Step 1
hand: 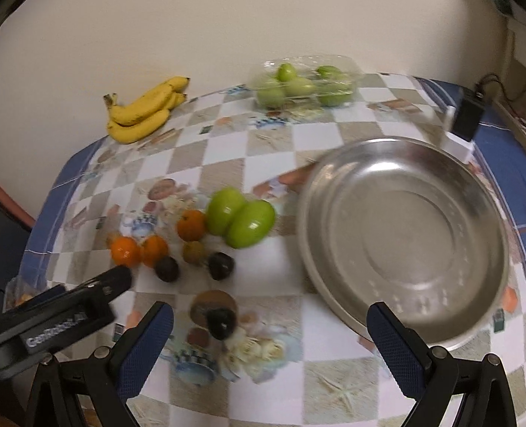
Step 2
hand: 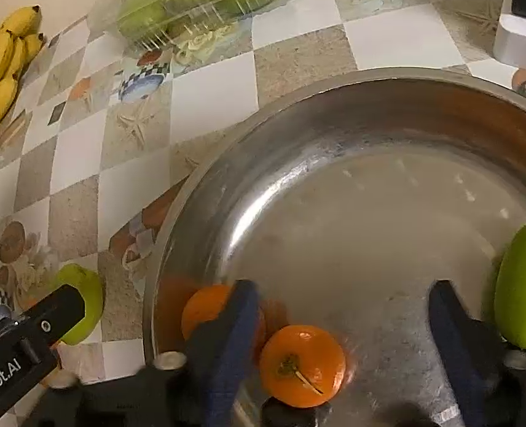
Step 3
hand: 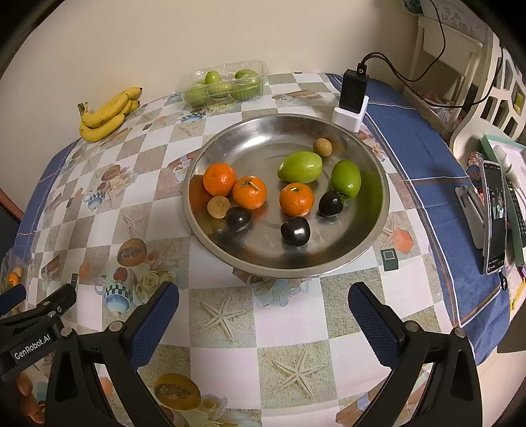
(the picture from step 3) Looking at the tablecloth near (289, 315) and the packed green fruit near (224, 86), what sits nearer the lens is the tablecloth.
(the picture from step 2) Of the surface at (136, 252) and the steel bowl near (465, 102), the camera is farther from the surface at (136, 252).
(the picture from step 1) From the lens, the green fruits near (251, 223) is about 0.215 metres away.
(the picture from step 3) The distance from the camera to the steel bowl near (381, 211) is 0.182 metres.
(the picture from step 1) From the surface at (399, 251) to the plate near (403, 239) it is 0.015 metres.
